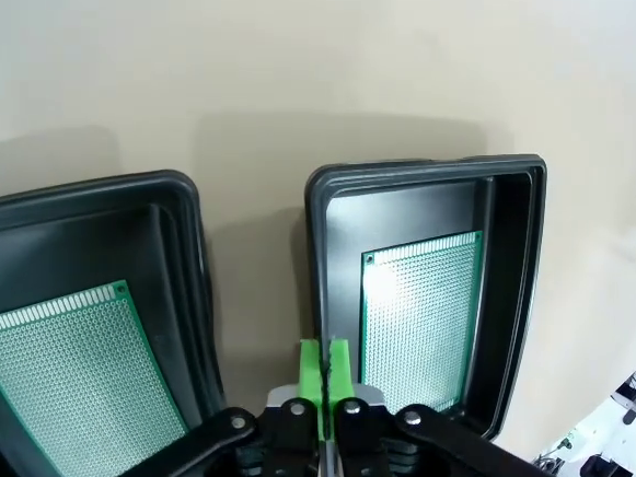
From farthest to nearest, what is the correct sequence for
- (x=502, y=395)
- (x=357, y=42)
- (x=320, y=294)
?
(x=502, y=395), (x=357, y=42), (x=320, y=294)

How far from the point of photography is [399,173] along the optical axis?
12.7 centimetres

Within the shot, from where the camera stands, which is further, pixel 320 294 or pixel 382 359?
pixel 382 359

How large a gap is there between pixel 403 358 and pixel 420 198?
0.257ft

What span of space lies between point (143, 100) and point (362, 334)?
0.131 m

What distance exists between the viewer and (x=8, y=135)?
0.357 ft

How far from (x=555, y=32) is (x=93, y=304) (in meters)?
0.304

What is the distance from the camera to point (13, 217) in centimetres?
10.1

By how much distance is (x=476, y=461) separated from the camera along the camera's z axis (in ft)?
0.264

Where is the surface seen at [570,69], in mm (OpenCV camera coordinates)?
(177, -120, 219)

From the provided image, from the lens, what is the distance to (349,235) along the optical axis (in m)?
0.154

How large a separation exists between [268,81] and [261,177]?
39 millimetres

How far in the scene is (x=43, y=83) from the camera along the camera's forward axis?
0.361 feet

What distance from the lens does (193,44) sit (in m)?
0.130

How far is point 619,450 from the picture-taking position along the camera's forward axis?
21.50 inches

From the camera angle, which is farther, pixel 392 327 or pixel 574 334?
pixel 574 334

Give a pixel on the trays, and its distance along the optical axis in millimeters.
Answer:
(185, 228), 114 millimeters

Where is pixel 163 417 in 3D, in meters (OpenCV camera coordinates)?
(-0.072, 0.083, 0.161)
